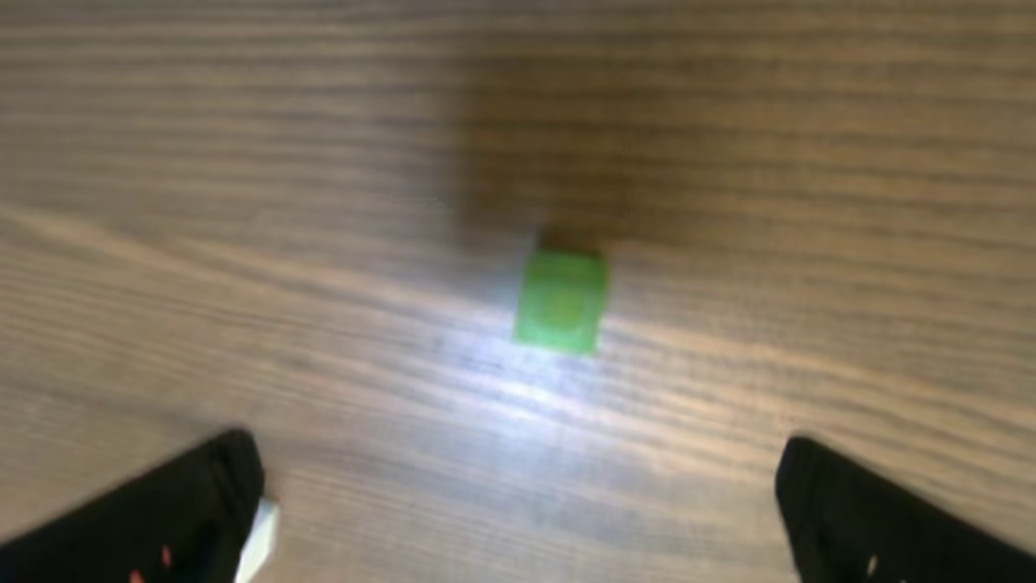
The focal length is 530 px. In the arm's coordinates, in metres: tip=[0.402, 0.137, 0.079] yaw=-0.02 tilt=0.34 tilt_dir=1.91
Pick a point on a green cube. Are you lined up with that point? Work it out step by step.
Green cube: at (562, 300)
Spot straight below the gripper: (545, 356)
Error right in the picture ≈ 0.005 m
Error up in the picture ≈ 0.018 m
Picture right, in the arm's axes = (cos(yaw), sin(yaw)) = (cos(-0.02), sin(-0.02)) = (1.000, -0.020)
Picture up, in the arm's axes = (-sin(yaw), cos(yaw)) = (0.020, 1.000)
Move = error right × picture right + error up × picture up = 0.005 × (1.000, -0.020) + 0.018 × (0.020, 1.000) = (0.005, 0.018) m
New position = tip + move = (0.402, 0.137) + (0.005, 0.018) = (0.407, 0.155) m
Distance to move = √(0.005² + 0.018²) = 0.019 m
Lined up (within 0.02 m)? 0.019 < 0.02, so yes
